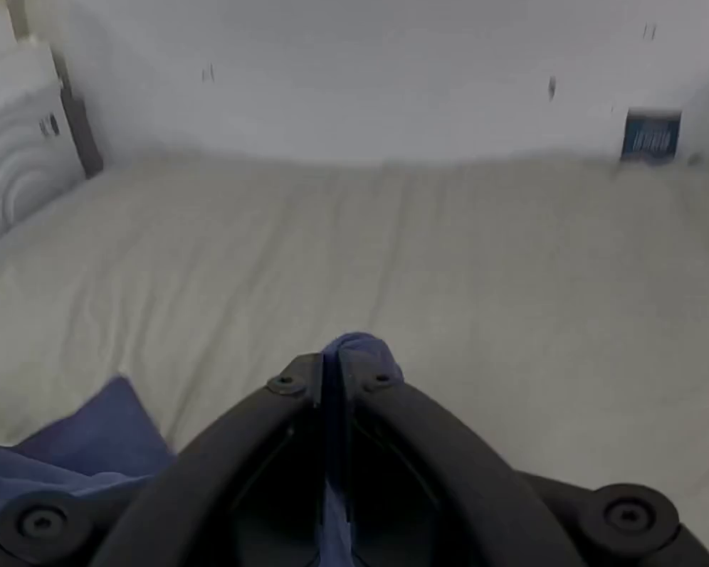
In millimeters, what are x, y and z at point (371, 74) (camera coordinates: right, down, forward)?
(48, -543, 959)

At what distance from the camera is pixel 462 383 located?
50.0 centimetres

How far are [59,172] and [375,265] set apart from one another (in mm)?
1224

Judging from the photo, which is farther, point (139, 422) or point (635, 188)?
point (635, 188)

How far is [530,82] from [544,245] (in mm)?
492

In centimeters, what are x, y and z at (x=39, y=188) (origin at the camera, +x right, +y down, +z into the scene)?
(-107.9, -26.0, 108.6)

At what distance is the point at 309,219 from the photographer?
83.9 centimetres

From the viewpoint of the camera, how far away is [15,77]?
91.3 centimetres

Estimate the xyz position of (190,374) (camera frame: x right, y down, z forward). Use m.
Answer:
(-0.226, 0.137, 0.541)

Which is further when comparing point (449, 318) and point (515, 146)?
point (515, 146)

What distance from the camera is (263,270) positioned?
711 millimetres

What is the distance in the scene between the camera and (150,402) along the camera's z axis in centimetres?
50.3

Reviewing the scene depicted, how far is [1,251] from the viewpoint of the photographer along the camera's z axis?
80.8cm

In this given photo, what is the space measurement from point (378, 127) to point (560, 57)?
0.530 metres

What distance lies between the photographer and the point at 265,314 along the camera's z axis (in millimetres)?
624

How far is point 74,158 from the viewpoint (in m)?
1.210

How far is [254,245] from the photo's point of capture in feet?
2.544

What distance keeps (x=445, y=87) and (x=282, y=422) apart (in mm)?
1038

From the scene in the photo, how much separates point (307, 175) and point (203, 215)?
11.59 inches

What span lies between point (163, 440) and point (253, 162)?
0.874 m

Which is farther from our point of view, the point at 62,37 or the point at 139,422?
the point at 62,37

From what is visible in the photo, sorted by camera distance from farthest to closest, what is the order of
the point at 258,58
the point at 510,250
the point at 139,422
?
the point at 258,58 > the point at 510,250 > the point at 139,422

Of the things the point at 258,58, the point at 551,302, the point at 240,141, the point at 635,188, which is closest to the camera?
the point at 551,302
